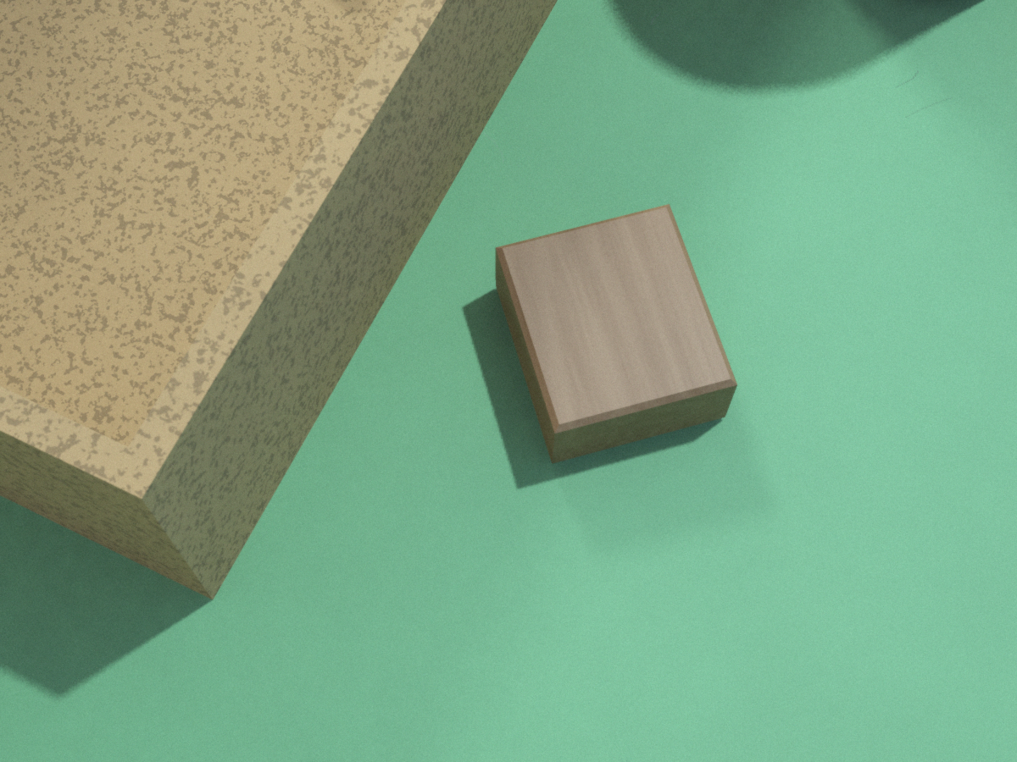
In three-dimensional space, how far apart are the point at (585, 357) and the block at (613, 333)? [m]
0.009
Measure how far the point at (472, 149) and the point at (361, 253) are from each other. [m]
0.067
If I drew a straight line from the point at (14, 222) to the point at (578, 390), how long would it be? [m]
0.156
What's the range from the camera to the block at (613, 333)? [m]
0.348
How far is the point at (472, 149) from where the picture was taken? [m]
0.395
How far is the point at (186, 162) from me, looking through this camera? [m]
0.389
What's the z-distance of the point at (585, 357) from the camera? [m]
0.346
